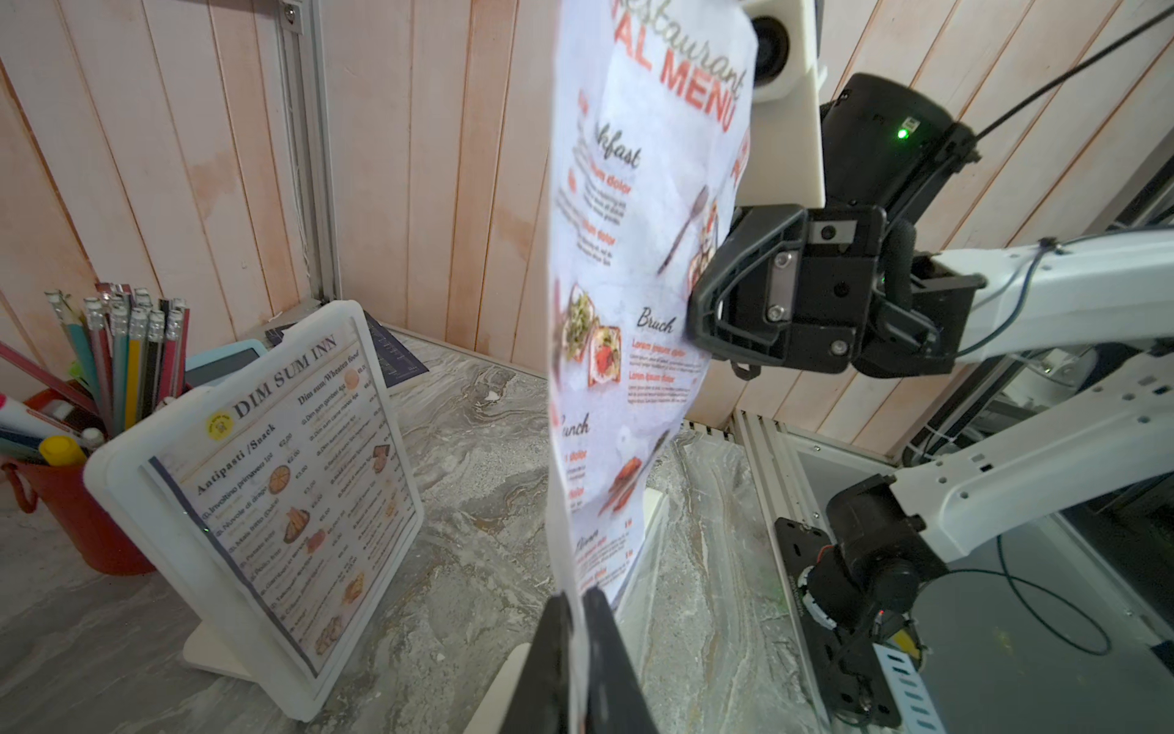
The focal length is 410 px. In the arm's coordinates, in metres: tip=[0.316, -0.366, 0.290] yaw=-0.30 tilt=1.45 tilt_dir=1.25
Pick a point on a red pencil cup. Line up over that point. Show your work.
Red pencil cup: at (107, 552)
Where the gripper would land: (577, 608)
Offset right in the image ≈ -0.297 m
Offset up in the image ≈ 0.128 m
Image right, in the arm's axes = (cos(yaw), sin(yaw)) = (cos(-0.30), sin(-0.30)) = (0.955, -0.296)
Image up, in the arm's axes = (-sin(yaw), cos(yaw)) = (0.296, 0.955)
Move = offset right × image right + offset up × image up = -0.297 × (0.955, -0.296) + 0.128 × (0.296, 0.955) = (-0.246, 0.210) m
Target = tip + move = (0.316, -0.366) + (-0.246, 0.210) = (0.070, -0.156) m
Length of the move = √((-0.246)² + 0.210²) = 0.323 m
Lined up to begin with (within 0.02 m)? 0.323 ≥ 0.02, so no
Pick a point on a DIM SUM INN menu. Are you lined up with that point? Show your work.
DIM SUM INN menu: at (287, 472)
Where the gripper would land: (577, 608)
Offset right in the image ≈ -0.149 m
Offset up in the image ≈ 0.120 m
Image right, in the arm's axes = (cos(yaw), sin(yaw)) = (cos(-0.30), sin(-0.30)) = (0.955, -0.296)
Image up, in the arm's axes = (-sin(yaw), cos(yaw)) = (0.296, 0.955)
Move = offset right × image right + offset up × image up = -0.149 × (0.955, -0.296) + 0.120 × (0.296, 0.955) = (-0.107, 0.159) m
Target = tip + move = (0.316, -0.366) + (-0.107, 0.159) = (0.209, -0.207) m
Length of the move = √((-0.107)² + 0.159²) = 0.192 m
Lined up (within 0.02 m)? 0.192 ≥ 0.02, so no
